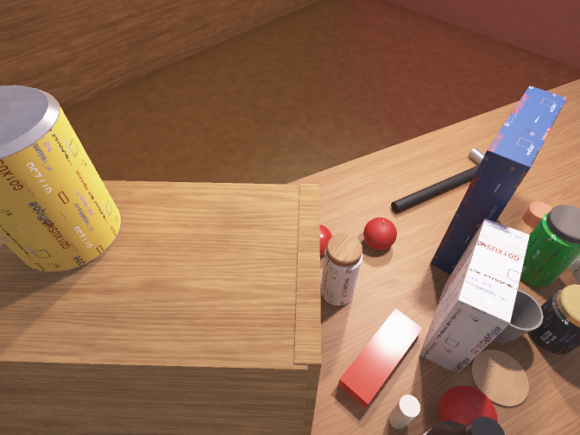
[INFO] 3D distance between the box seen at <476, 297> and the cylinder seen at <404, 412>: 18 cm
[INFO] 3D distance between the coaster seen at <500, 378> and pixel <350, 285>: 27 cm
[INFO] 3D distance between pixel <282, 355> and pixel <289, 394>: 6 cm
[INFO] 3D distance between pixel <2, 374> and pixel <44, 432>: 23 cm
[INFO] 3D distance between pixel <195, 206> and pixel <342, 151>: 210 cm
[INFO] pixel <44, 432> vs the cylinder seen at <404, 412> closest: pixel <44, 432>
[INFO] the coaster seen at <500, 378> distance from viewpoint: 59 cm
